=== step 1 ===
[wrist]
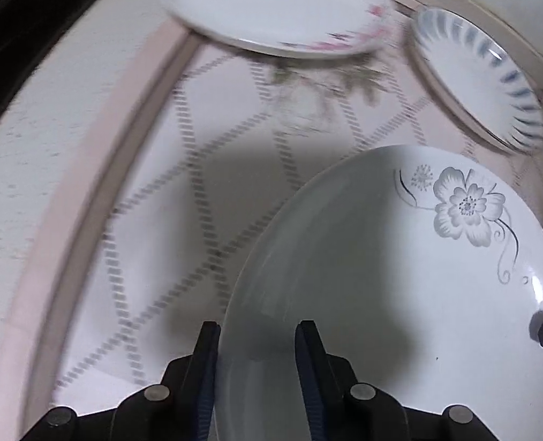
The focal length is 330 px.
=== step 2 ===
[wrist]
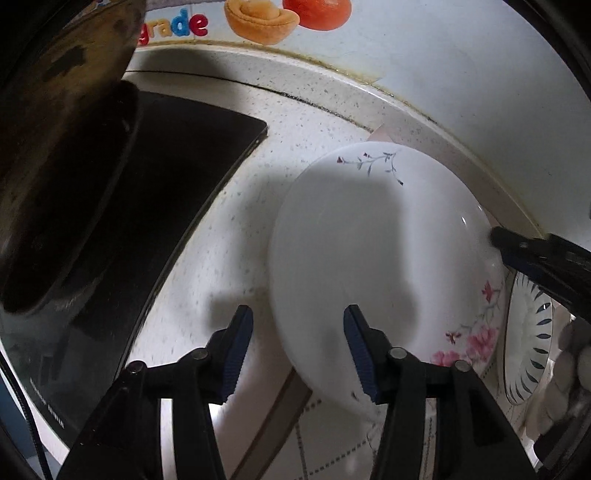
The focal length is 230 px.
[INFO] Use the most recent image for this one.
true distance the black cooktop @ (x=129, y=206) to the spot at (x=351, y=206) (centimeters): 20.7
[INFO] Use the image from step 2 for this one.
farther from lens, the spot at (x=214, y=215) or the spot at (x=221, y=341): spot at (x=214, y=215)
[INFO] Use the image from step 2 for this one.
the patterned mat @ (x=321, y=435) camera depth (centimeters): 14.6
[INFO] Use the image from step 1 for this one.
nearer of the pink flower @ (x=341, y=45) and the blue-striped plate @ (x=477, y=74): pink flower
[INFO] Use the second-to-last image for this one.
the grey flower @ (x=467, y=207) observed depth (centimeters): 15.7
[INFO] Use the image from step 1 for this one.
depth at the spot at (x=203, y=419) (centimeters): 7.2
